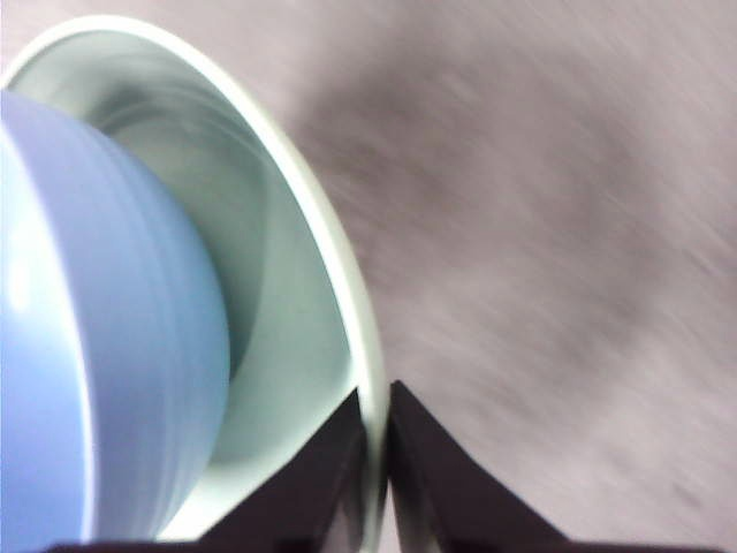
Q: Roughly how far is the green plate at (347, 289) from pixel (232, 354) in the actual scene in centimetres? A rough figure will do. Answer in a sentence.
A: From the green plate at (347, 289) to pixel (232, 354) it is 10 centimeters.
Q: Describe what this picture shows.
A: A dark gripper is at the rim of a pale green dish with a blue item in it, above a blurry greyish surface.
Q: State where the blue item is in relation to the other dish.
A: inside the pale green dish
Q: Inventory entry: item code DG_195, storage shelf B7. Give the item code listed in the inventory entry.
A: The item code is DG_195.
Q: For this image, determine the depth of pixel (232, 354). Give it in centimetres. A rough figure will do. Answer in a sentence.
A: In this image, the depth of pixel (232, 354) is roughly 19 centimeters.
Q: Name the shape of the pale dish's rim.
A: curved, like a rounded arc
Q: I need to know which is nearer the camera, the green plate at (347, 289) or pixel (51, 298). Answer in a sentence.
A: In the depth comparison of the green plate at (347, 289) and pixel (51, 298), the closer one is the green plate at (347, 289).
